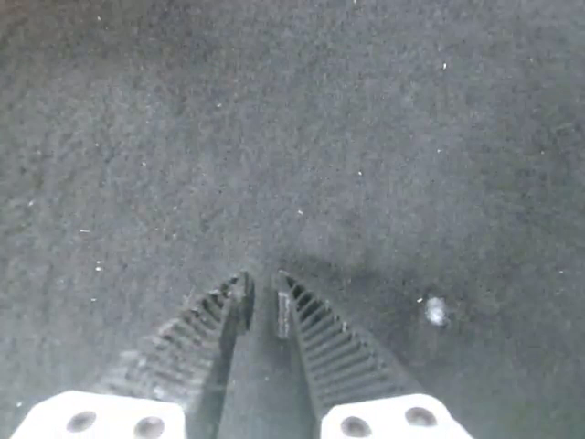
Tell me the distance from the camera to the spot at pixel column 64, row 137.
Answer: Estimated at 0.148 metres.
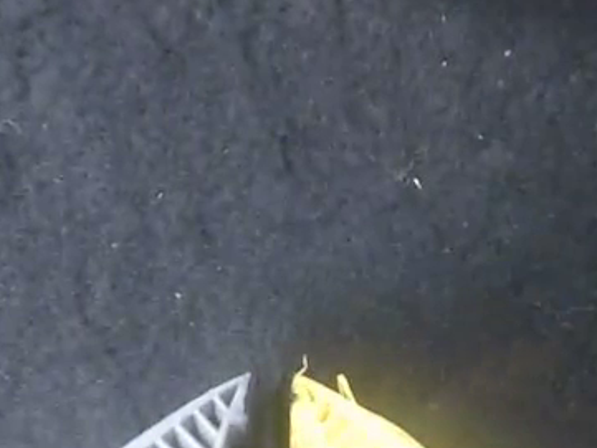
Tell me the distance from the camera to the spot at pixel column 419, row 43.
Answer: Estimated at 0.145 metres.
